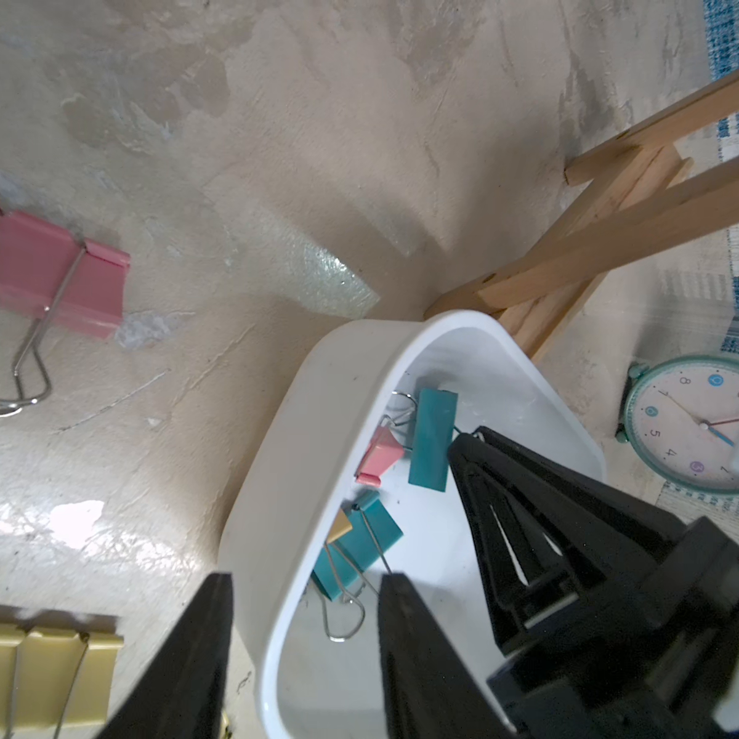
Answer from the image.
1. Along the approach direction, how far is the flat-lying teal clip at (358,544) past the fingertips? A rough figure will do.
About 9 centimeters
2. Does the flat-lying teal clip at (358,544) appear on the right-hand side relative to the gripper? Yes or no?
Yes
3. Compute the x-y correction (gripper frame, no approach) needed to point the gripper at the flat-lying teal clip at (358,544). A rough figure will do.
Right by 3 centimeters, down by 9 centimeters
